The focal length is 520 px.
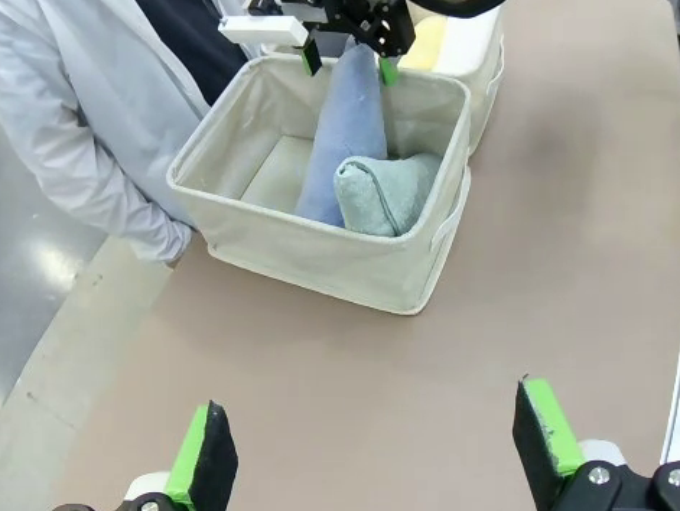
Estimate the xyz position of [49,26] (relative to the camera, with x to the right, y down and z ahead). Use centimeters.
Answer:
(-34.7, -27.7, 52.1)

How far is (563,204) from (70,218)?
1.951 metres

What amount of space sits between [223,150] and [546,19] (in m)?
0.601

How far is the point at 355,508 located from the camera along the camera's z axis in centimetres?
45.4

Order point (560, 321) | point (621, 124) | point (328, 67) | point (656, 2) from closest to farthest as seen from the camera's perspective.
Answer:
point (560, 321)
point (328, 67)
point (621, 124)
point (656, 2)

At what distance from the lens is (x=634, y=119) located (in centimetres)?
64.8

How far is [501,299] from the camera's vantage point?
544 mm

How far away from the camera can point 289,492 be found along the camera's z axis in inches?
18.56

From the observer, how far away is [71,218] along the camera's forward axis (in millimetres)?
1964

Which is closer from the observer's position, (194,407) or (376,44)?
(376,44)

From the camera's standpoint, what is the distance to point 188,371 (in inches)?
21.86

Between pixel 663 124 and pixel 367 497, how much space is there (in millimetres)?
628

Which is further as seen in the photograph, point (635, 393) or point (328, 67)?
point (328, 67)

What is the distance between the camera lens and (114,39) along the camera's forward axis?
58.2 cm

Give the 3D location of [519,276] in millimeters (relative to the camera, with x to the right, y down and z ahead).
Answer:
(198, 23, 555)

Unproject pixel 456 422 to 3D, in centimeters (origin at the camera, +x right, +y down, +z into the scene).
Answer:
(11.4, 16.2, 48.3)

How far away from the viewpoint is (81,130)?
63.4 centimetres

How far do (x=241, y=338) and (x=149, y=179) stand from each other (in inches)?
12.78

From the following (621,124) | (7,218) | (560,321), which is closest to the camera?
(560,321)

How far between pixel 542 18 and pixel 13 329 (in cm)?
195.3

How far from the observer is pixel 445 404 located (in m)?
0.494

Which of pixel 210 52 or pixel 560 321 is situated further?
pixel 210 52

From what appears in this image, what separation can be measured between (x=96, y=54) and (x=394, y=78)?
37.6cm
